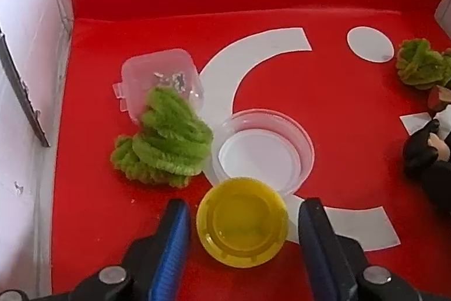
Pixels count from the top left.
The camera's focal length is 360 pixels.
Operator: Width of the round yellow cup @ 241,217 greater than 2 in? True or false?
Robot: False
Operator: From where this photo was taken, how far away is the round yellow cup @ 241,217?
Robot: Approximately 0.119 m
